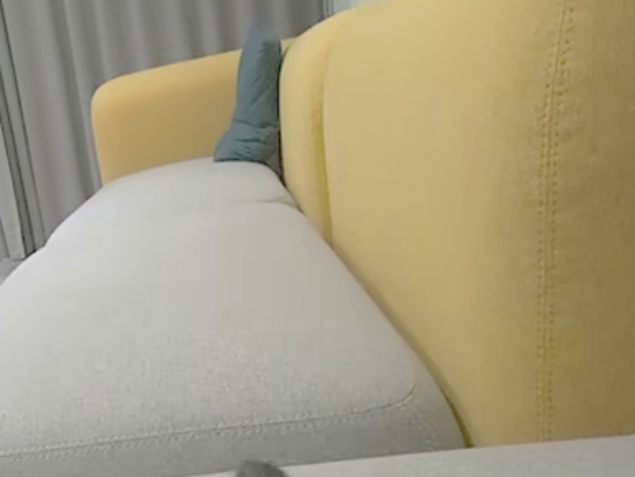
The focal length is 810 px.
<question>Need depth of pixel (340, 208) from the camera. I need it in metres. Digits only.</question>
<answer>1.44</answer>
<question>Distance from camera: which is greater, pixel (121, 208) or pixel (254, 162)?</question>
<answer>pixel (254, 162)</answer>
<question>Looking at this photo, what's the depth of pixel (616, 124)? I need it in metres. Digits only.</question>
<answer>0.58</answer>
